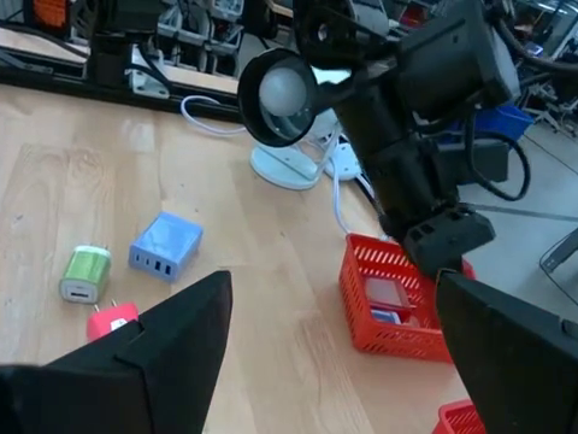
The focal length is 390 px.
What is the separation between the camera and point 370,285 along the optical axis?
39.8cm

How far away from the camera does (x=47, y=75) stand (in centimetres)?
49.0

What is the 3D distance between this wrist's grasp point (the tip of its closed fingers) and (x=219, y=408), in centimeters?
21.0

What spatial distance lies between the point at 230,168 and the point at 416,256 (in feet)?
0.992

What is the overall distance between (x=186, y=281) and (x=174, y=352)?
0.948 feet

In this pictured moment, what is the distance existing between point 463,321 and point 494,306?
1.2 cm

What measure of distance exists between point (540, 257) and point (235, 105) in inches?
101.14

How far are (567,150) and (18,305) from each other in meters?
5.687

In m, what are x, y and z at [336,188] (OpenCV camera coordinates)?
(0.059, -0.035, 0.479)

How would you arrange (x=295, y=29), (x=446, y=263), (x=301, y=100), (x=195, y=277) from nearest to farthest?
(x=446, y=263)
(x=295, y=29)
(x=195, y=277)
(x=301, y=100)

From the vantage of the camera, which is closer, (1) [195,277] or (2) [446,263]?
(2) [446,263]

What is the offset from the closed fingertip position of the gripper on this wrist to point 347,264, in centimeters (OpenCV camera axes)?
(4.5, 2.8, 27.3)

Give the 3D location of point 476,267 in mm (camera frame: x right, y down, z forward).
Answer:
(1049, 280, 2150)

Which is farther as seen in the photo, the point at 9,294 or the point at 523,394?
the point at 9,294

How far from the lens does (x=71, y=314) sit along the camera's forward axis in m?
0.289

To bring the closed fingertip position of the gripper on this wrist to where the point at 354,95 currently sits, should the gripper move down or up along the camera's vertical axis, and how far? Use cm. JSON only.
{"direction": "up", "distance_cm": 11.2}

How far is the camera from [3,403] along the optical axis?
0.035m

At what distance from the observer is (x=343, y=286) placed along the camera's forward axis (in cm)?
39.1

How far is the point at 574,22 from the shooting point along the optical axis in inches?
177.37

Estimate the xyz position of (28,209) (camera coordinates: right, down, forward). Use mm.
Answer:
(-234, -7, 349)

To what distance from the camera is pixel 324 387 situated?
1.023 feet

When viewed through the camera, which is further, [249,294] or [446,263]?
[249,294]

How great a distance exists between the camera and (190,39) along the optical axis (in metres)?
1.931

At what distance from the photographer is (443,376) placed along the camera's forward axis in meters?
0.363

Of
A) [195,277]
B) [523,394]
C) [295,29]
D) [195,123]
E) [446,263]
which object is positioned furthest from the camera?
[195,123]

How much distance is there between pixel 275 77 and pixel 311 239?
0.189 m

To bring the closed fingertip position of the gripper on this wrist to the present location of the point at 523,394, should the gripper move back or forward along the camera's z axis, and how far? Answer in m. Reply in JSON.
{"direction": "back", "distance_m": 0.040}
